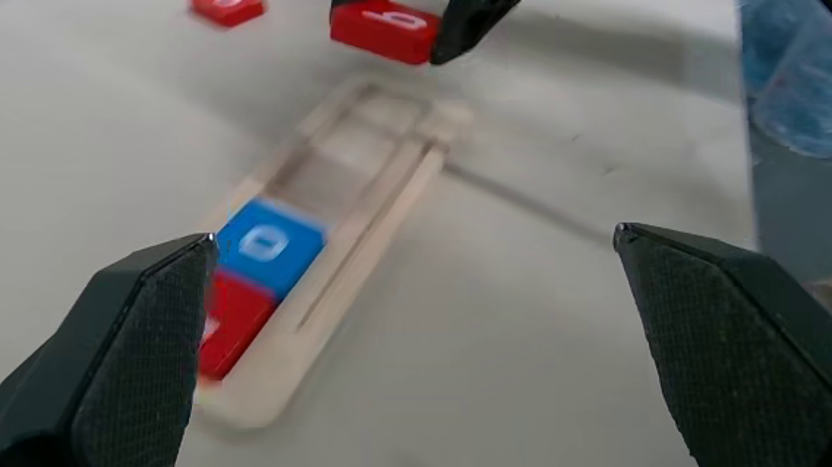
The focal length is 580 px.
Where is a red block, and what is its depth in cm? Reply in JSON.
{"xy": [383, 27], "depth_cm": 16.8}
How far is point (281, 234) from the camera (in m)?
0.19
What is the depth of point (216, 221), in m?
0.20
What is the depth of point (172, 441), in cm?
7.9
